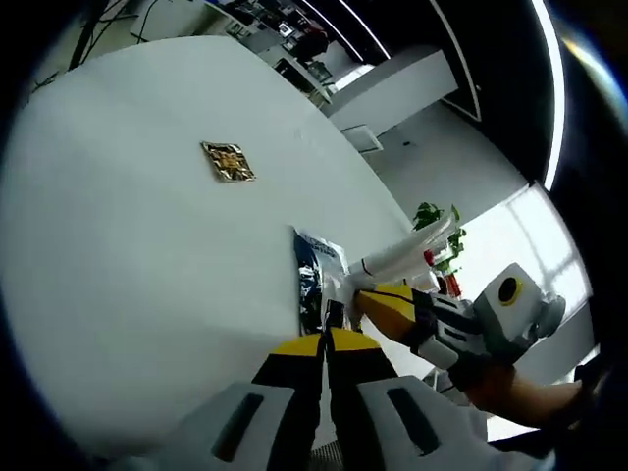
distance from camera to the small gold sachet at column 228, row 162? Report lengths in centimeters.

around 22.6 cm

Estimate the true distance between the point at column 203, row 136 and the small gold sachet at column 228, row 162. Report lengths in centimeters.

around 5.1 cm

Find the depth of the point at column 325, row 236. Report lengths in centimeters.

around 33.1 cm

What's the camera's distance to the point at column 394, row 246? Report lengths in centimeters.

around 29.1 cm

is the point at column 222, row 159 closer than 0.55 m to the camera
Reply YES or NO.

YES

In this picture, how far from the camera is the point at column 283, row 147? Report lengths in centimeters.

around 37.2 cm

